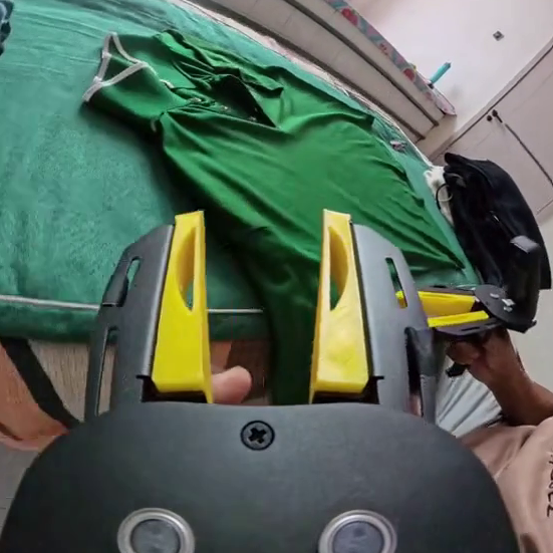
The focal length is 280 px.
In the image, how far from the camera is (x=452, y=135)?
7.983 feet

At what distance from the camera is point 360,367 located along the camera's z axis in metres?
0.072

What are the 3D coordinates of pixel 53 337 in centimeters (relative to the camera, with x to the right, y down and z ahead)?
(-14.8, 4.9, 15.6)

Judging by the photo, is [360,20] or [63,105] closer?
[63,105]

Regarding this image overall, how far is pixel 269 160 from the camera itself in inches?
15.22

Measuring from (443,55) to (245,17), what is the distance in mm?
2589

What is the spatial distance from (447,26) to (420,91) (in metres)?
1.361

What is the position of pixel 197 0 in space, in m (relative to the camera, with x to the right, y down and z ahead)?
(-0.430, -1.460, 0.993)

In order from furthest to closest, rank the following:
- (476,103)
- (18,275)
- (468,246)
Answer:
1. (476,103)
2. (468,246)
3. (18,275)

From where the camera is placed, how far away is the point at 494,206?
0.804m

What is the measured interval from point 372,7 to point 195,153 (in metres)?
4.580

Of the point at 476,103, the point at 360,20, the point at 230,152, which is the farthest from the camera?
the point at 476,103

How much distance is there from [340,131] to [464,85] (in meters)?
2.889

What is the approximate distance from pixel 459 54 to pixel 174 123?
3616mm

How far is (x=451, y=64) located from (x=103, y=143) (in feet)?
12.033

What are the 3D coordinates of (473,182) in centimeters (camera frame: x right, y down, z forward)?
(71.2, -30.2, 83.0)

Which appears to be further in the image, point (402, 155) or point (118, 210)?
point (402, 155)

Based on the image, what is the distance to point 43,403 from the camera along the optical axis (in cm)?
14.1

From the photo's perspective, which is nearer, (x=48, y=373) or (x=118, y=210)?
(x=48, y=373)

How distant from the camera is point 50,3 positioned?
256 mm

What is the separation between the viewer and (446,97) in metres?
2.385

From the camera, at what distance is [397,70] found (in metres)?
1.775

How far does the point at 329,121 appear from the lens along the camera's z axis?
0.671 meters
